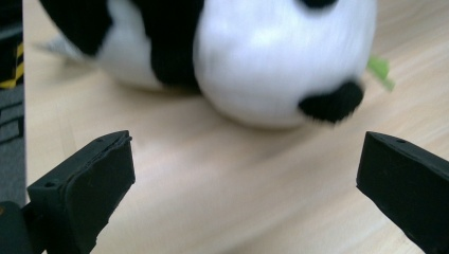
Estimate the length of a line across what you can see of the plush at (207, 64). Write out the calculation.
Real span: about 17.3 cm
Edges: (95, 64), (366, 64)
Span in the image = 366 - 95 = 271 px
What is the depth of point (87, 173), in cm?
6.2
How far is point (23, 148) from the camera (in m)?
0.878
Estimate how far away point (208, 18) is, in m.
0.124
